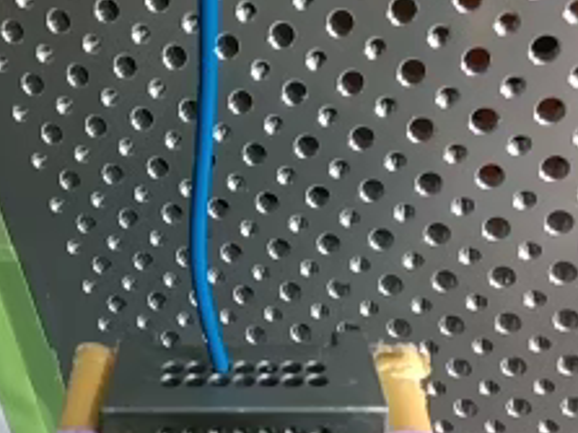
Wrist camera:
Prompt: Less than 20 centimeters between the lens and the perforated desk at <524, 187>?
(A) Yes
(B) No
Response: B

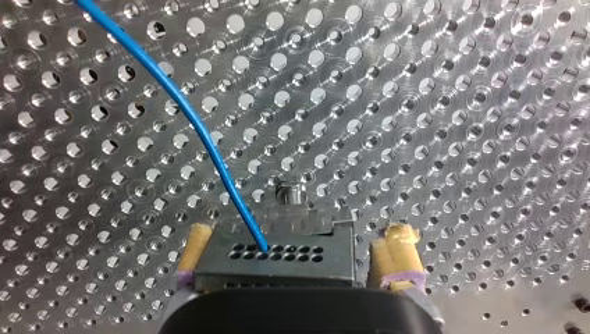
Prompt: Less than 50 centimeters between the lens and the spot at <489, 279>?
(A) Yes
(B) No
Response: A

